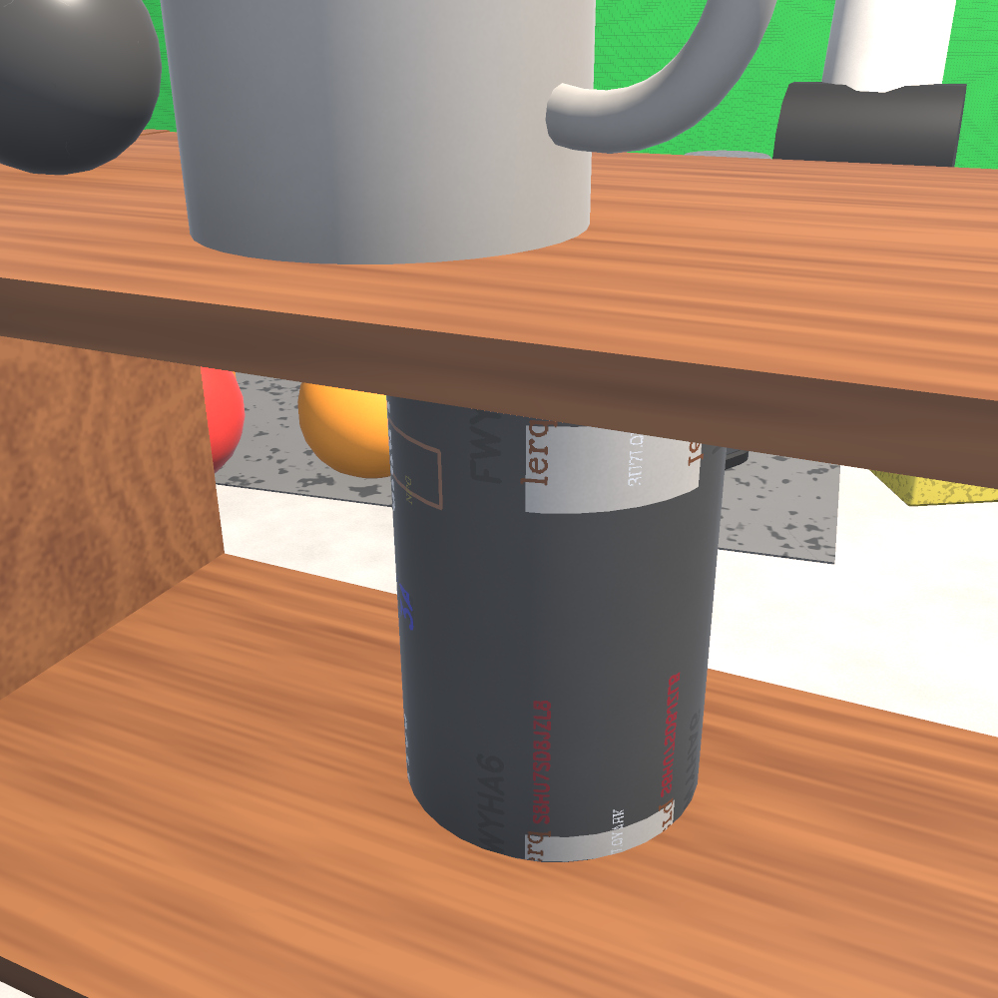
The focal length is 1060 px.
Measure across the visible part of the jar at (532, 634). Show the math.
True size ≈ 7.9 cm
Edge pixels: (400, 623), (708, 650)
Apparent size = sqrt((708 - 400)^2 + (650 - 623)^2) = 309 px
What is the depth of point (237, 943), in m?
0.258
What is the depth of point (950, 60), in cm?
340.5
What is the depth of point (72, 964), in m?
0.252
